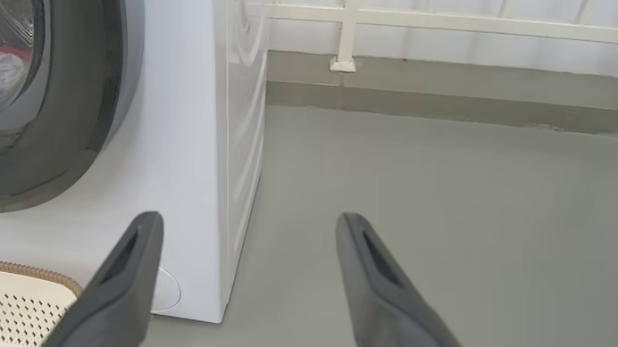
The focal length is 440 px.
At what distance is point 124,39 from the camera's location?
1.055 ft

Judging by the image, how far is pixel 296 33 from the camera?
125.8 centimetres

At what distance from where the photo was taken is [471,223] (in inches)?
33.52

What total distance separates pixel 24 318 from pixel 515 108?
3.746 ft

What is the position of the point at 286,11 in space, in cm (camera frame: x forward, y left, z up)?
(113.2, 5.8, 41.9)

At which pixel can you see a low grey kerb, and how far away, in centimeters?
(513,102), 117.7 centimeters

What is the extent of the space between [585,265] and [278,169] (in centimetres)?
54.5

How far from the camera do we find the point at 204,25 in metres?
0.36

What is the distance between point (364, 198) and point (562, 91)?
0.70 m

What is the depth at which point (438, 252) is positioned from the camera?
780 mm

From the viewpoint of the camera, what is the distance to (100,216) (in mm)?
488

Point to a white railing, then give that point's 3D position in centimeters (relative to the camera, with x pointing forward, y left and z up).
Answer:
(513, 25), at (117.6, -50.2, 37.0)

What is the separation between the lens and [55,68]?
338 millimetres

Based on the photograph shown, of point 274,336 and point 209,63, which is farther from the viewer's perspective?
point 274,336

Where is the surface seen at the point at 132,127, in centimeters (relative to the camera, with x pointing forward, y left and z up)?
(41.7, 17.4, 4.5)

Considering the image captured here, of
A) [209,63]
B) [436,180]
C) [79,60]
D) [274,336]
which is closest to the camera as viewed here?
[79,60]

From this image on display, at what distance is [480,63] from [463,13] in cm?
19.8

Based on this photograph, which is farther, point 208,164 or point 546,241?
point 546,241

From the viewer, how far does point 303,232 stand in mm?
782
